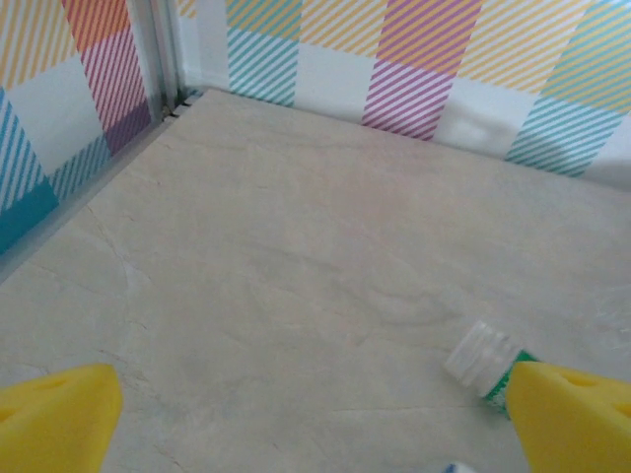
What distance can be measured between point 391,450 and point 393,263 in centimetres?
14.4

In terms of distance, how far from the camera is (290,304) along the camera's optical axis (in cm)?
28.5

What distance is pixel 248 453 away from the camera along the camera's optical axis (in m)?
0.21

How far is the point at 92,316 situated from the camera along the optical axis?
0.860 ft

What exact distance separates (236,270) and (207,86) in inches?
12.03

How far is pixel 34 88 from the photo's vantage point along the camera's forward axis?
1.088ft

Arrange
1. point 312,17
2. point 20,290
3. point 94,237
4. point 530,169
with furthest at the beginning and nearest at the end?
point 530,169 > point 312,17 > point 94,237 > point 20,290

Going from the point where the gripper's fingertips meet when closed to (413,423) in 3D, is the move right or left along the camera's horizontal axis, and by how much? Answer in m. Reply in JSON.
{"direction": "right", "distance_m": 0.063}

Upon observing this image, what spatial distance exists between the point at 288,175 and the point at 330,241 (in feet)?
0.31

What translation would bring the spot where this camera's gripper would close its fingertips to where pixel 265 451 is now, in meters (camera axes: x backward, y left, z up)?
(-0.124, 0.026, -0.085)

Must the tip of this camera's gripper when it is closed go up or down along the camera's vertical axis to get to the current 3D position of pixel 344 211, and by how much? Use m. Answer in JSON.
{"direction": "up", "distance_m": 0.060}

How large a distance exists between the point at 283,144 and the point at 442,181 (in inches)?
6.87

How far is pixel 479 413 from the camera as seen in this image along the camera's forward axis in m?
0.24

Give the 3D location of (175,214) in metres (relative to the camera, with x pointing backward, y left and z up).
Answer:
(-0.336, 0.116, 0.020)

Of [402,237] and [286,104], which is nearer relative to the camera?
[402,237]

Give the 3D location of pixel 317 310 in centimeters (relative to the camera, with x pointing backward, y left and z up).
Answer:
(-28.3, -0.6, -5.3)

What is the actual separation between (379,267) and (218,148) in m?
0.21

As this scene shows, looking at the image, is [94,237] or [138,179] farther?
[138,179]

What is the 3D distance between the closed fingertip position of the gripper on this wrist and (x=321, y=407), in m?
0.16

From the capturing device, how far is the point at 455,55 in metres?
0.40

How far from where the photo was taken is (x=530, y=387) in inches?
3.33

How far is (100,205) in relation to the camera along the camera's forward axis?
1.094ft

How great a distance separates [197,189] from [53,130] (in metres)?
0.15

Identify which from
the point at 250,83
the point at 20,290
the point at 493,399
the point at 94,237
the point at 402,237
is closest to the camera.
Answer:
the point at 493,399

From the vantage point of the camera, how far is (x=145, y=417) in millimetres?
222

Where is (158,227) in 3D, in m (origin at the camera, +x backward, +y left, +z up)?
(-0.324, 0.127, 0.009)

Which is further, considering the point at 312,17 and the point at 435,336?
the point at 312,17
